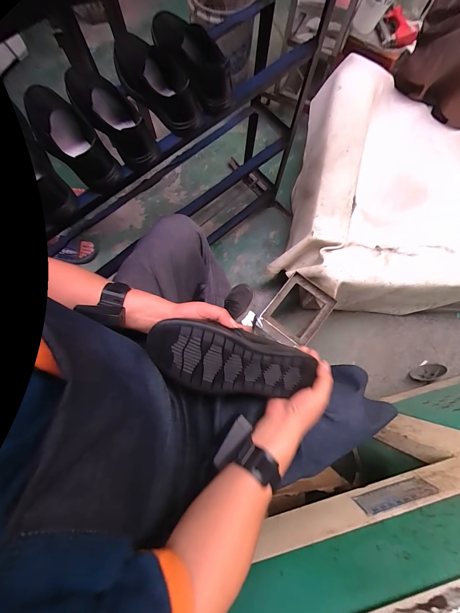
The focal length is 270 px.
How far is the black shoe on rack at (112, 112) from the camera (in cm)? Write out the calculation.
Edge pixels: (70, 67), (154, 162)
True size across the line of sight ≈ 26.5 cm
Apparent size = √((154 − 70)² + (162 − 67)²) = 127 px
Depth = focal length × true size ÷ apparent size = 270 × 26.5 ÷ 127 = 56.3 cm
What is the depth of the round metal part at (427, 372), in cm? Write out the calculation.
Edge pixels: (408, 377), (447, 367)
True size across the line of sight ≈ 16.8 cm
Apparent size = √((447 − 408)² + (377 − 367)²) = 40 px
Depth = focal length × true size ÷ apparent size = 270 × 16.8 ÷ 40 = 113.4 cm
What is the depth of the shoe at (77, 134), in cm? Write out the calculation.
Edge pixels: (26, 90), (113, 188)
True size across the line of sight ≈ 26.7 cm
Apparent size = √((113 − 26)² + (188 − 90)²) = 131 px
Depth = focal length × true size ÷ apparent size = 270 × 26.7 ÷ 131 = 55.0 cm
